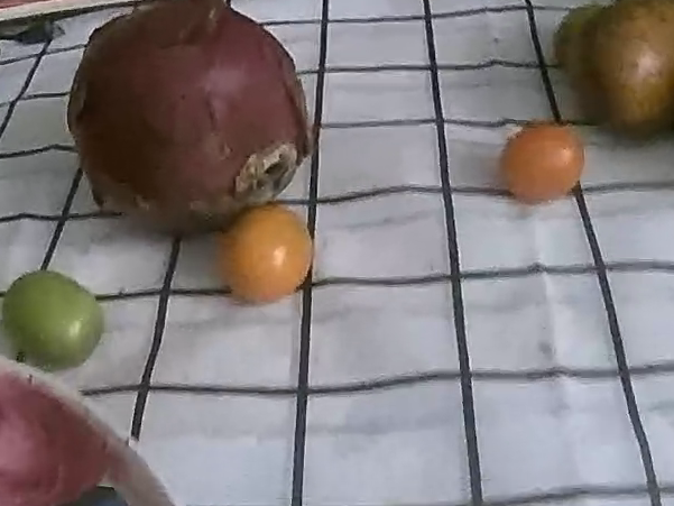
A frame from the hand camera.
which way does the small green fruit at (48, 314) need to move to get to the grid-patterned cloth at (434, 466)? left or right?
right

Is the orange at (266, 248) wider than 7 cm in width? (yes/no)
no

With respect to the orange at (266, 248), is the small green fruit at (48, 314) on the right or the left as seen in the photo?
left

quick one: in the image, would the small green fruit at (48, 314) go down or up to get to the grid-patterned cloth at (434, 466)?
down

Which way does the grid-patterned cloth at (434, 466) have to go in the picture to reach the orange at (266, 248)? Up or down?
up

